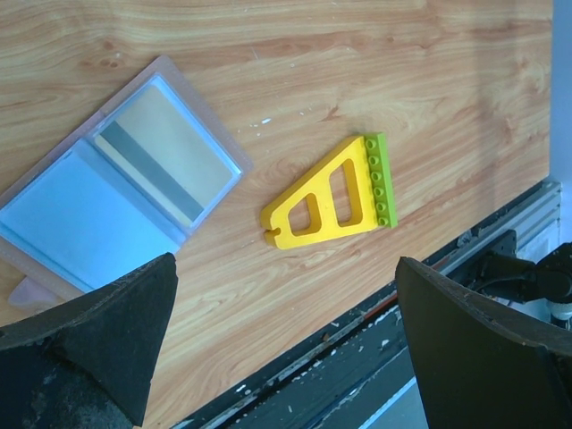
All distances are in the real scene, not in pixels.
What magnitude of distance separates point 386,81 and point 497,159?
0.905 feet

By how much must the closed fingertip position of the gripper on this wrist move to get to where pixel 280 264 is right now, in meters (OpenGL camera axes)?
(-0.005, -0.027, -0.199)

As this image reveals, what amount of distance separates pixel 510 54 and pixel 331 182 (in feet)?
1.27

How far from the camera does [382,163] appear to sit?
36.5cm

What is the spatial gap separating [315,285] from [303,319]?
35 mm

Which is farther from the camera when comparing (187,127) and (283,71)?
(283,71)

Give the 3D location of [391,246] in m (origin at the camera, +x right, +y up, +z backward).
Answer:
(0.120, -0.036, -0.441)

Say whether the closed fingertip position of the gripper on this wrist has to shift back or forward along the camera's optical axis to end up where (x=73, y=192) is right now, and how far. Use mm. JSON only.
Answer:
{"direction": "forward", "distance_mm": 83}

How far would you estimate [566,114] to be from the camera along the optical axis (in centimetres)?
67.2

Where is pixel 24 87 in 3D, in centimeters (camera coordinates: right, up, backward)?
(-14.8, 7.2, -21.8)

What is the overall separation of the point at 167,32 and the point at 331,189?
0.18 metres

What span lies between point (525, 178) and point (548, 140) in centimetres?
9.6

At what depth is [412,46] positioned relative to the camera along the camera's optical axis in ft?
1.36

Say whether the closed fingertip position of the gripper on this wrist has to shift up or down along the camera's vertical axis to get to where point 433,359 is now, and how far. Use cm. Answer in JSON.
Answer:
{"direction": "down", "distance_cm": 2.3}

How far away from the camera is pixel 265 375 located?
361 millimetres

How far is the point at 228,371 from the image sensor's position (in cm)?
33.0

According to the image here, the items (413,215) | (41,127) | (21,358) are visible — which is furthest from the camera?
(413,215)

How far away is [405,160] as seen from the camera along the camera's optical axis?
0.43m

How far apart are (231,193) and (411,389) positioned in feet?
1.26

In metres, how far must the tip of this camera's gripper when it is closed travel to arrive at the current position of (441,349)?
0.06

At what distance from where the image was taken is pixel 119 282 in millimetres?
111

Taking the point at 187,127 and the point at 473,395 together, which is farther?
the point at 187,127

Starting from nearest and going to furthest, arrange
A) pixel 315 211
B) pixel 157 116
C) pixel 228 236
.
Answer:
pixel 157 116 < pixel 228 236 < pixel 315 211

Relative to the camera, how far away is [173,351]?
296mm

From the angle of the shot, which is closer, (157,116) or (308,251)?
(157,116)

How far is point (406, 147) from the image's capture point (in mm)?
432

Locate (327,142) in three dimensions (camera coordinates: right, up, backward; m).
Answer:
(0.039, 0.067, -0.361)
